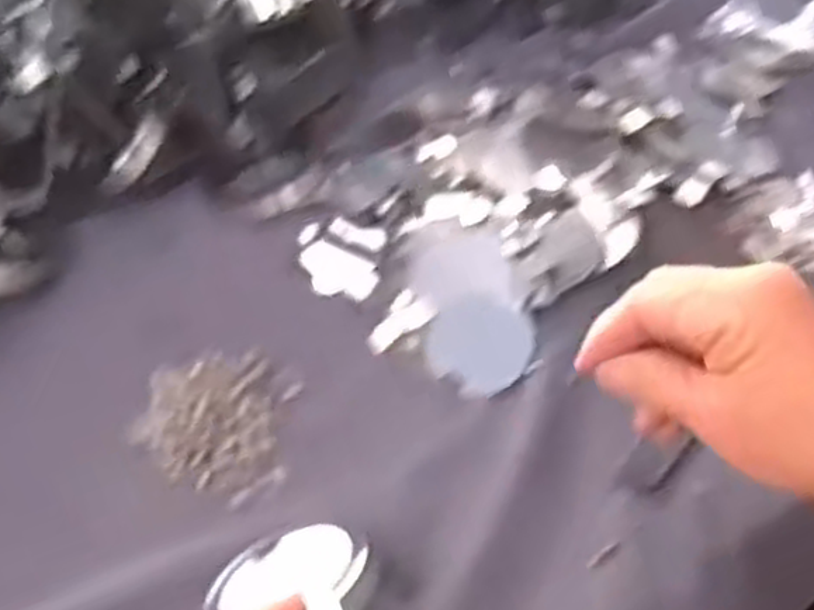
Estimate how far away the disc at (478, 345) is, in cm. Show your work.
Endpoints: (421, 345), (537, 345)
Actual span ≈ 5.9 cm
Span in pixels = 537 − 421 = 116 px
Focal length ≈ 1020 px
Depth = focal length × actual span / span in pixels = 1020 × 5.9 / 116 = 51.9 cm
